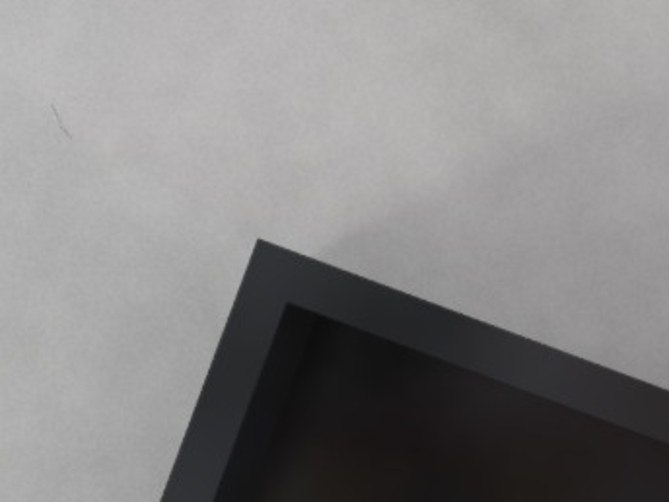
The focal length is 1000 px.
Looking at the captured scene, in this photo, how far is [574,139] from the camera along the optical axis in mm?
187

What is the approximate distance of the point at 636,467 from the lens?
0.18m

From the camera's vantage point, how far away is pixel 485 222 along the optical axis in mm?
187

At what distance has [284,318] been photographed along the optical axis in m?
0.14

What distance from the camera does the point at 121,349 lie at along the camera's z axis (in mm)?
190

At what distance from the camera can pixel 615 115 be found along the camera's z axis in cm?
18.7

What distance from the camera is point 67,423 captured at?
0.624 feet

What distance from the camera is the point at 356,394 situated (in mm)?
184

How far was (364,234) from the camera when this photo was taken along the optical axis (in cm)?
18.8
